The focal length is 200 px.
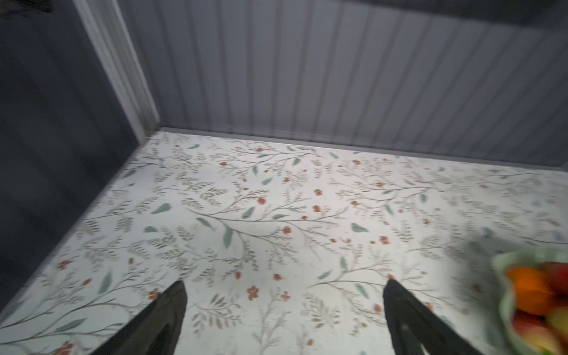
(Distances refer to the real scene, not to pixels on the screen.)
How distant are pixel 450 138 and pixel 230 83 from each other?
0.590 metres

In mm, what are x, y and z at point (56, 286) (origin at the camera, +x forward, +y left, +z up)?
(259, 296, -133)

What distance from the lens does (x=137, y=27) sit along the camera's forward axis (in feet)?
1.303

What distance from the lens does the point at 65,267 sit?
27.4 cm

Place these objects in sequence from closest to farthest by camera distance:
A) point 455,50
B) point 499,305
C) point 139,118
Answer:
point 499,305, point 455,50, point 139,118

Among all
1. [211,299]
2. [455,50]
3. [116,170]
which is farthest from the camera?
[116,170]

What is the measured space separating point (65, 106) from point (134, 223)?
0.220 meters

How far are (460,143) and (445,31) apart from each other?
0.300 m

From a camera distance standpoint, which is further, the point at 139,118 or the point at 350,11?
the point at 139,118

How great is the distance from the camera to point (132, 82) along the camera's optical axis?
0.449 meters

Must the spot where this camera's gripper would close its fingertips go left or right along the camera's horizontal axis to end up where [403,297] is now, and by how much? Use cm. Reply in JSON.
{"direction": "right", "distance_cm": 4.8}

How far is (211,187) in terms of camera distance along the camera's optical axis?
0.392 meters

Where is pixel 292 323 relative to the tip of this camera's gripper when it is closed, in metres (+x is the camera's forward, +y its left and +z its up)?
(0.162, -0.011, -0.125)

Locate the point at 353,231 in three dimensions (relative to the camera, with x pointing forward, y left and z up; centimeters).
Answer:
(35.5, -12.3, -9.1)

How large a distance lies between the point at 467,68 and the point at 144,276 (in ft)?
2.286

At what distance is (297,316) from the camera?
26.2 centimetres

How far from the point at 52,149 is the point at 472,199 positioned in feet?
2.629

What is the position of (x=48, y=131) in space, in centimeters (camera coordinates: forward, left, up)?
(31.3, 37.1, 6.7)

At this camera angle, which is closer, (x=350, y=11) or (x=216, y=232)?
(x=216, y=232)

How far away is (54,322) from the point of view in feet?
0.770

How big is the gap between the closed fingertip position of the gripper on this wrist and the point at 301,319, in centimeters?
20.8

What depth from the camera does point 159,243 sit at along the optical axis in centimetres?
30.8

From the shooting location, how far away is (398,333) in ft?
0.272

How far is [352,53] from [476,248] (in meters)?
0.417

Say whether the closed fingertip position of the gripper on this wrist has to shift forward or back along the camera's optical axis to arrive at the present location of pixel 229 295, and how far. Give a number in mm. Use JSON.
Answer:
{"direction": "forward", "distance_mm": 176}

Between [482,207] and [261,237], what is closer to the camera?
[261,237]

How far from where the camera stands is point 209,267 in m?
0.291
